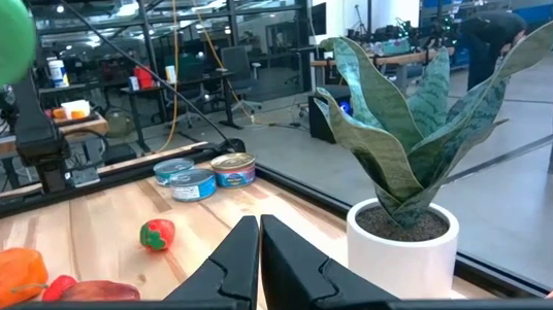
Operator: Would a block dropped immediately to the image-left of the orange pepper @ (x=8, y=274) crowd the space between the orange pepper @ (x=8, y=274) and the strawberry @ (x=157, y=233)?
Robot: no
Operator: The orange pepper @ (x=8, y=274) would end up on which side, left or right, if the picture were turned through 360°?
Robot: left
